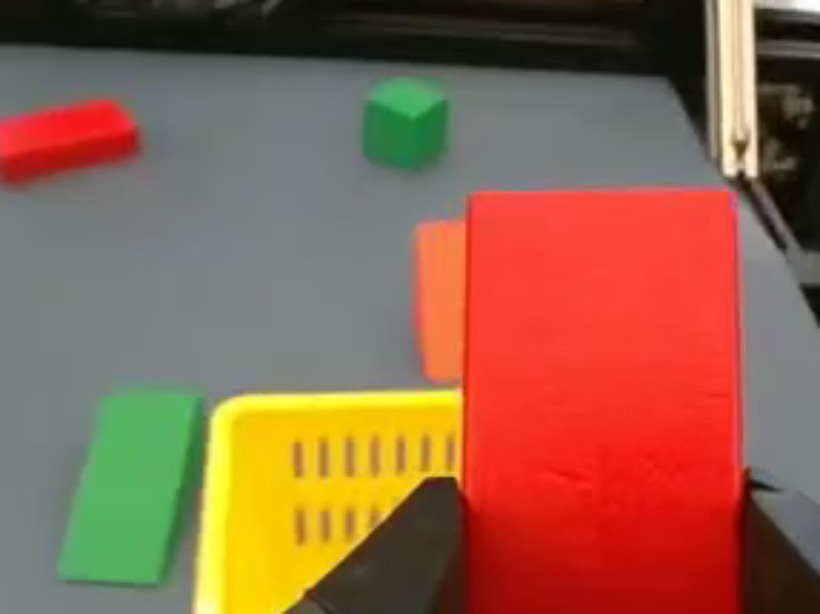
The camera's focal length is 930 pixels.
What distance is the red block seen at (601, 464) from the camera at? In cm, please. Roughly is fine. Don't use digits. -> Eleven centimetres.
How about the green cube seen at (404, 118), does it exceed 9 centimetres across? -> No.
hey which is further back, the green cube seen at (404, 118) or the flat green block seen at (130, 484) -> The green cube.
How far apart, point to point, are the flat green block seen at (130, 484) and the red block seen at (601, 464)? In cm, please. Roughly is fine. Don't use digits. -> Twenty-one centimetres.
